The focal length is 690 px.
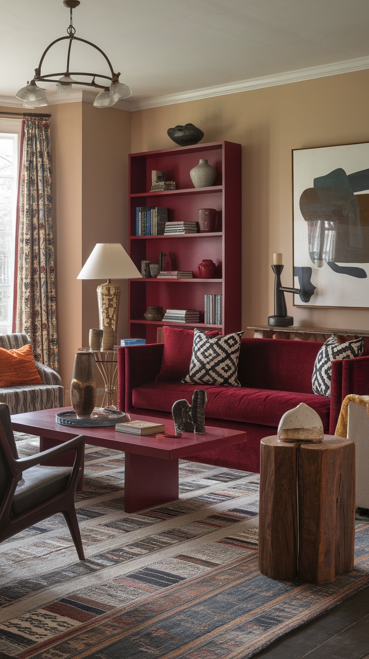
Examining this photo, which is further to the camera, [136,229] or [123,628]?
[136,229]

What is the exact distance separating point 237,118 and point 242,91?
242 millimetres

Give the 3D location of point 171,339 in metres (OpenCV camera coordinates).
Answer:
(-0.10, 0.08, 5.17)

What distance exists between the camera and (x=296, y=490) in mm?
2639

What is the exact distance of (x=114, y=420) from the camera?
3.79 meters

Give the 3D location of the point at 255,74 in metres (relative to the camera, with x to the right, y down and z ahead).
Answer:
(0.61, -2.20, 5.99)

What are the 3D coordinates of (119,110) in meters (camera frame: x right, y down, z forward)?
(-0.66, -2.21, 7.02)

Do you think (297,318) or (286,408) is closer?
(286,408)

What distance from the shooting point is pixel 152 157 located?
23.2 ft

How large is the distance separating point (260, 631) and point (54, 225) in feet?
17.2

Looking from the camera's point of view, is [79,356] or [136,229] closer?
[79,356]

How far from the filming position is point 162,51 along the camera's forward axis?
5.39 meters

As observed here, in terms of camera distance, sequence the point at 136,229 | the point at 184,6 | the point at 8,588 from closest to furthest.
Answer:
1. the point at 8,588
2. the point at 184,6
3. the point at 136,229

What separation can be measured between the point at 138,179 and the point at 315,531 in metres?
5.15

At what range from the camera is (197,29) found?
4.90m

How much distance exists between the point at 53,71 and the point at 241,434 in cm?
390

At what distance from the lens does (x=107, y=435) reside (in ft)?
11.5

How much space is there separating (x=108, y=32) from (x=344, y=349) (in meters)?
2.81

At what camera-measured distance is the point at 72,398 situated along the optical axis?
3855 mm

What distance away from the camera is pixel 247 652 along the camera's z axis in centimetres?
211

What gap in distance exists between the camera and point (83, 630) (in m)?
2.25

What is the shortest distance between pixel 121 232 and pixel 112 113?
1179 millimetres

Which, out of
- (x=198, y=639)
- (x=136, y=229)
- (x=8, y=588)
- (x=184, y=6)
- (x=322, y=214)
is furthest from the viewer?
(x=136, y=229)
